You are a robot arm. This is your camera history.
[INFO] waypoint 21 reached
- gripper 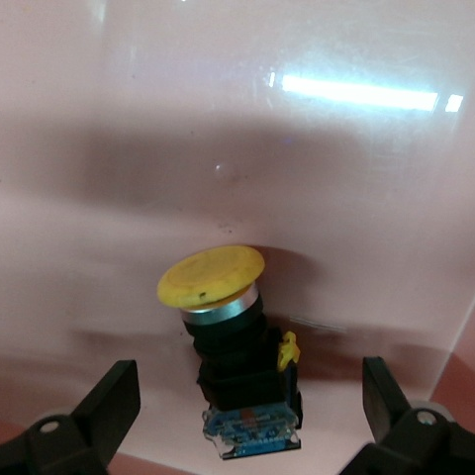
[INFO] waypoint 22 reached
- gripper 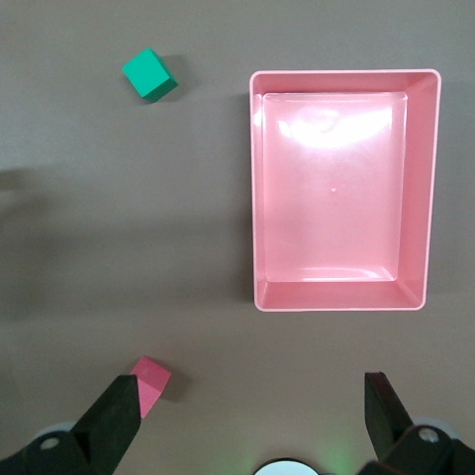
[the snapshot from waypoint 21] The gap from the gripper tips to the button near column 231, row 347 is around 4 centimeters.
